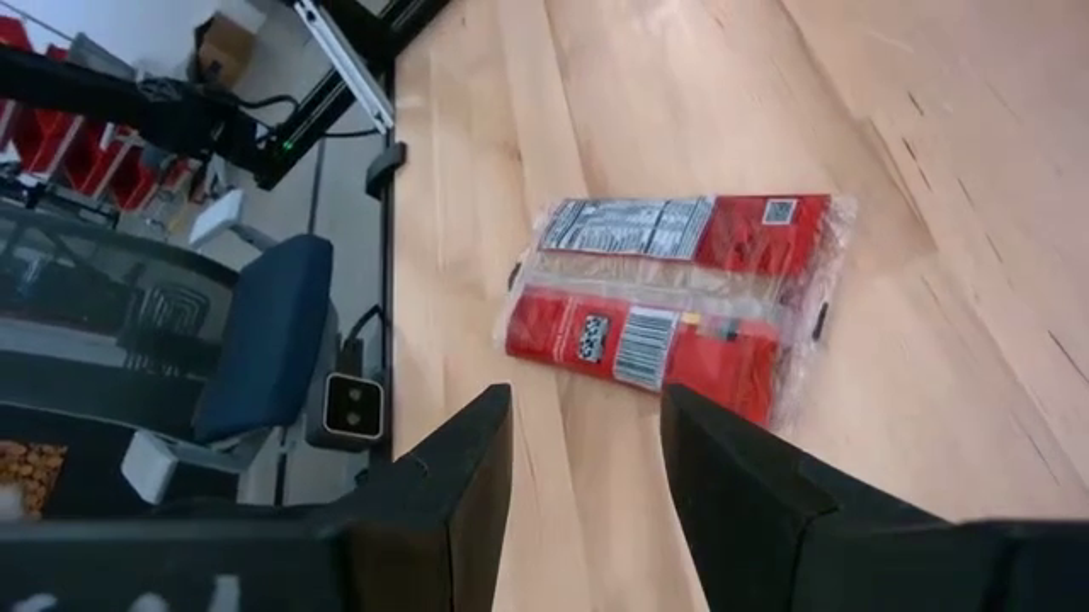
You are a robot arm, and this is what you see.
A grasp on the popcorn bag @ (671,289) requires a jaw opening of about 10 centimetres.
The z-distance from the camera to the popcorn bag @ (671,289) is 26 centimetres.
